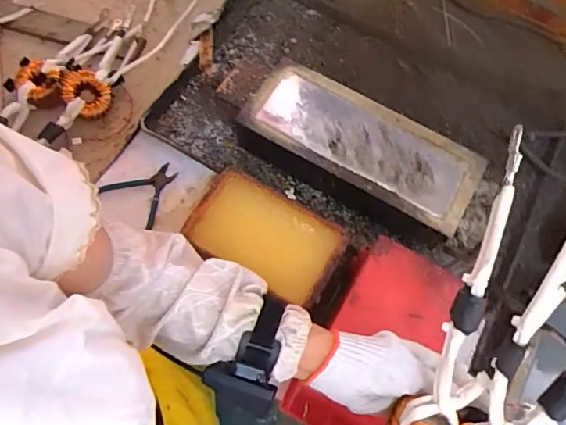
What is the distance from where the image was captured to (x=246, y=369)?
0.443m

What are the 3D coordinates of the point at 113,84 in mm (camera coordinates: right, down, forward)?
(-289, -218, 816)

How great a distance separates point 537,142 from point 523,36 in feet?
0.884

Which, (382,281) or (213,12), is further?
(213,12)

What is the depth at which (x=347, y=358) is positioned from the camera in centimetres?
41.8

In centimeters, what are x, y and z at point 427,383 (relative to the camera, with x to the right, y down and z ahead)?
(12.6, 14.9, 41.7)

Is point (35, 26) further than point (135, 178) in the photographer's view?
Yes

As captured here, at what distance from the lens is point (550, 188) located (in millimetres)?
748

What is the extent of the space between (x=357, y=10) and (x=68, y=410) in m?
0.905

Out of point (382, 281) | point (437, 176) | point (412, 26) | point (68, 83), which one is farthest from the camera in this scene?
point (412, 26)

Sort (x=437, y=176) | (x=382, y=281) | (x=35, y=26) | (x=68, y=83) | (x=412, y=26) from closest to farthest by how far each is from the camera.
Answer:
1. (x=382, y=281)
2. (x=437, y=176)
3. (x=68, y=83)
4. (x=35, y=26)
5. (x=412, y=26)

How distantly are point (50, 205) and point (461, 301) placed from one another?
11.34 inches

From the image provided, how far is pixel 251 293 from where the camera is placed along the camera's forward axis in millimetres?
442

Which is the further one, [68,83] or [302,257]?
[68,83]

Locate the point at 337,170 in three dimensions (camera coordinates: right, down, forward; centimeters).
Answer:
(7.6, -5.9, 67.1)

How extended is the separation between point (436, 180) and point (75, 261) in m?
0.514

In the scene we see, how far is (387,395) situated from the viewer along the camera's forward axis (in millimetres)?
418

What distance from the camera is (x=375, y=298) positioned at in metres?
0.570

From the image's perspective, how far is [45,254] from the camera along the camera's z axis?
0.936 ft

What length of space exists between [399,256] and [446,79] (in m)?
0.420

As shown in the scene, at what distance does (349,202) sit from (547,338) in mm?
314

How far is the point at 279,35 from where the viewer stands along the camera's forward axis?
2.863 feet

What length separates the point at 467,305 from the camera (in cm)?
35.0
